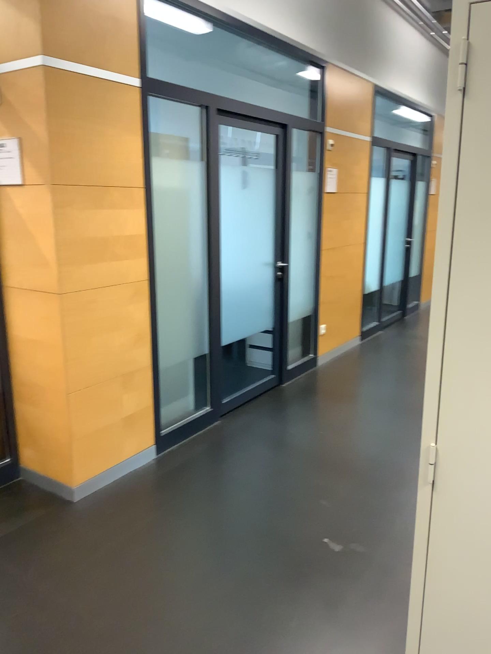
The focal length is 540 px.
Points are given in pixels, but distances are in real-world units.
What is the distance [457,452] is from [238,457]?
225 centimetres

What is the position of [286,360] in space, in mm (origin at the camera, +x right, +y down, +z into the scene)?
(349, 336, 4531)

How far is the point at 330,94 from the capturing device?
187 inches

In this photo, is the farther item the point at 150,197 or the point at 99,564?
the point at 150,197

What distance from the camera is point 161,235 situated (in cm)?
332

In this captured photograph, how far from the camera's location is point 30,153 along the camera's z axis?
8.47 feet

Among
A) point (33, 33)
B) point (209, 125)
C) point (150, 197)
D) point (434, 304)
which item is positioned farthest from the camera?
point (209, 125)

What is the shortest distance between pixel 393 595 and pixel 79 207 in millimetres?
2180

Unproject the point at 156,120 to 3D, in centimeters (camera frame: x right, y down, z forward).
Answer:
(-52, -118, 322)

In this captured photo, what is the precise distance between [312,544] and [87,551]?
98 centimetres

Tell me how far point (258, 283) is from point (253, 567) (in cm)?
245

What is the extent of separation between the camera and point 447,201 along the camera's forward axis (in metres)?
1.08

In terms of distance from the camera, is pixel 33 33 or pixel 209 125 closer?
pixel 33 33

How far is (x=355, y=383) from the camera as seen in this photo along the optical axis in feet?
14.8

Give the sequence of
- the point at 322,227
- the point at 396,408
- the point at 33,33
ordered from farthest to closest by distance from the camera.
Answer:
the point at 322,227 > the point at 396,408 > the point at 33,33

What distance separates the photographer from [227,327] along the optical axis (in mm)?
4227

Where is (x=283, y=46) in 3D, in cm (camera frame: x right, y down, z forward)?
(29, -203, 403)

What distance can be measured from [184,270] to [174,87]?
1.09m

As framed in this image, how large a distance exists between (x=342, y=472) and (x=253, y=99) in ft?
8.32

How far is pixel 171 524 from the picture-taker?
2570 mm

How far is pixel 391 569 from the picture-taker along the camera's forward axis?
2.25 m

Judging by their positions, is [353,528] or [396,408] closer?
[353,528]

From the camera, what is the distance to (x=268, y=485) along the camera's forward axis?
2.93 m
